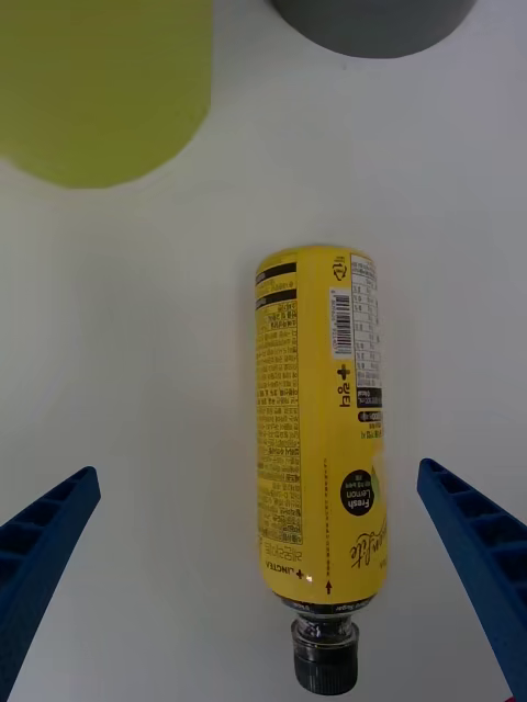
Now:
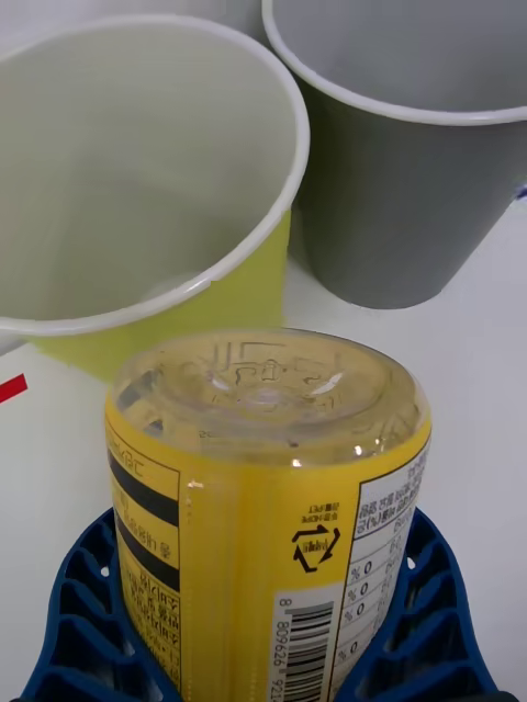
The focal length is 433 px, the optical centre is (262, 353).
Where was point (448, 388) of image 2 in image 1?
[436, 172]
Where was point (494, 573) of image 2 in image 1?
[460, 396]
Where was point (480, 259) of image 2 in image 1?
out of view
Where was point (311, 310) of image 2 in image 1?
[261, 54]
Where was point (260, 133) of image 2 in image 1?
out of view
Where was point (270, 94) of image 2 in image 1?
out of view
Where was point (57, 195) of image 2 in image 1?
out of view
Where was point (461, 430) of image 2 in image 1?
[445, 225]
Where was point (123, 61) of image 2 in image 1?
out of view
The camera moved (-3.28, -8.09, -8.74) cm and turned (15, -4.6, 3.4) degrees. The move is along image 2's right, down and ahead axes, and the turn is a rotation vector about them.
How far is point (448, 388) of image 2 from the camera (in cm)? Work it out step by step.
Same point in image 1: (436, 172)
Lens distortion: small
Without the rotation = (436, 172) rotated by (-15, 4.6, -3.4) degrees = (456, 280)
Shift in y = 280 − 388 = -108 px
Pixels from centre = 280 − 353 = -73 px
Depth = (focal length × move down − pixels from centre × move ahead) ÷ shift = (433 × (-8.09) − (-73) × (-8.74)) ÷ (-108) = (-3502.97 − 638.02) ÷ (-108) = -4140.99 ÷ (-108) = 38.3 cm
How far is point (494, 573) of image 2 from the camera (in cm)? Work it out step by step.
Same point in image 1: (460, 396)
Lens distortion: small
Without the rotation = (460, 396) rotated by (-15, 4.6, -3.4) degrees = (524, 506)
Shift in y = 506 − 573 = -67 px
Pixels from centre = 506 − 353 = 153 px
Depth = (focal length × move down − pixels from centre × move ahead) ÷ shift = (433 × (-8.09) − 153 × (-8.74)) ÷ (-67) = (-3502.97 − (-1337.22)) ÷ (-67) = -2165.75 ÷ (-67) = 32.3 cm
